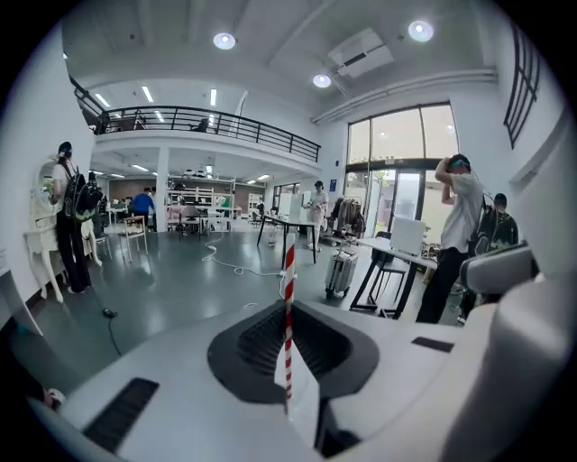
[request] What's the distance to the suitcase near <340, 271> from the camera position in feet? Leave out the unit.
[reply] 4.6
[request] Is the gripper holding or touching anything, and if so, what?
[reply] It seems to be a thin red-and-white striped stick
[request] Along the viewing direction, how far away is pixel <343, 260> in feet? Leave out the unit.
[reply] 4.5
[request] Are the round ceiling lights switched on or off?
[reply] Switched on
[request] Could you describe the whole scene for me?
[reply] This is a wide fisheye view of a bright, high-ceilinged workspace with white walls, a grey-green floor and a railed upper level. Several people are standing or sitting around desks and tables, and tall windows and glass doors let in light on the right. Part of the pale device carrying the camera fills the foreground.
